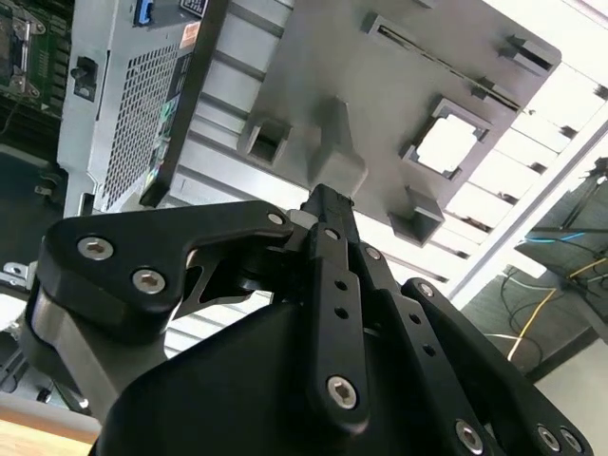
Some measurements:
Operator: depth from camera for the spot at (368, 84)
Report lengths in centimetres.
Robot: 32.7
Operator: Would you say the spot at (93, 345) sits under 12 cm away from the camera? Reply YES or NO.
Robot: YES
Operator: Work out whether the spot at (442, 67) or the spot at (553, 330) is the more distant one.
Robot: spot at (553, 330)
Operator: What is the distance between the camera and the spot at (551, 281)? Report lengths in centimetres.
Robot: 142.2
